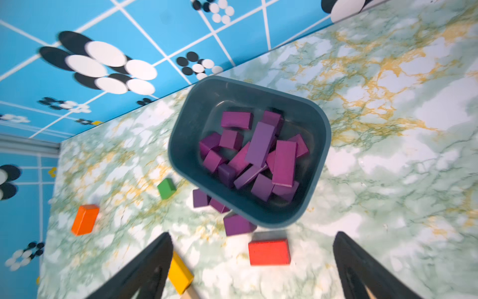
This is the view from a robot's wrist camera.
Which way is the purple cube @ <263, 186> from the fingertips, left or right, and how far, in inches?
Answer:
Approximately 0.8 inches right.
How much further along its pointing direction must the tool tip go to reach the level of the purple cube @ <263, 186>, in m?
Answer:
Something like 0.136 meters.
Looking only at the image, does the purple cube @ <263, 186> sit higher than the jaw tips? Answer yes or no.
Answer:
Yes.
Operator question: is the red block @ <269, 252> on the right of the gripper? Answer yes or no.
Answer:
Yes
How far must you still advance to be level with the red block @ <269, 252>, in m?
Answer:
Close to 0.092 meters.
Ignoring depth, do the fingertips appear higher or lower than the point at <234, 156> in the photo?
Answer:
The fingertips are lower in the photo.
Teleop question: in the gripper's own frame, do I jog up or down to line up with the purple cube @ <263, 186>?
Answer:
Shift down.
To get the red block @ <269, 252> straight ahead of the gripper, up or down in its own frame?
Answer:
It's down in the gripper's frame.
